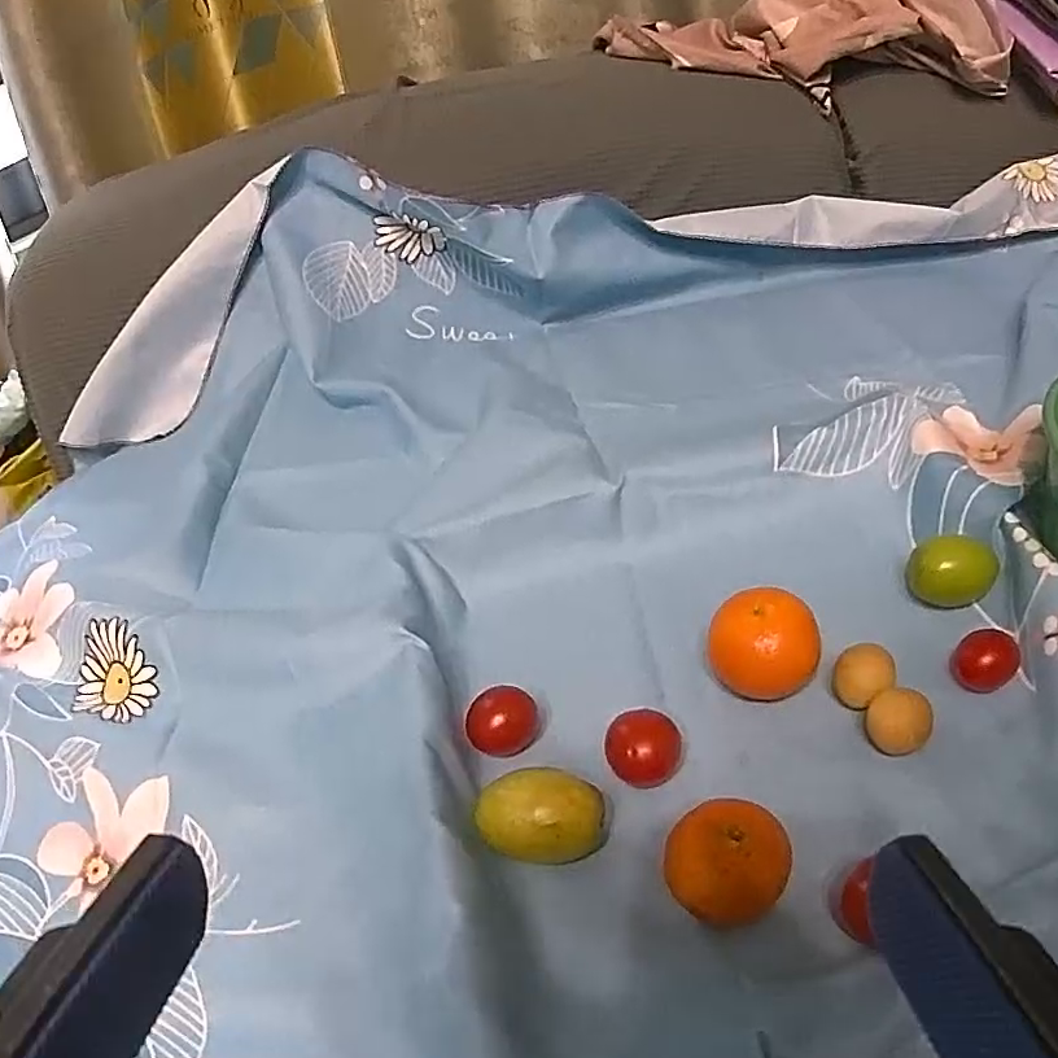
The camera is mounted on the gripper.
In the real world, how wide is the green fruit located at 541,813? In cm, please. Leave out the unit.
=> 5
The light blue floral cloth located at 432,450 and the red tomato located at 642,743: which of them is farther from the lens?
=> light blue floral cloth
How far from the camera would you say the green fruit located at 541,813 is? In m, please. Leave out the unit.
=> 0.26
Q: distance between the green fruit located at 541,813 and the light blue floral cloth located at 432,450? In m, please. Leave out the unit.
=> 0.27
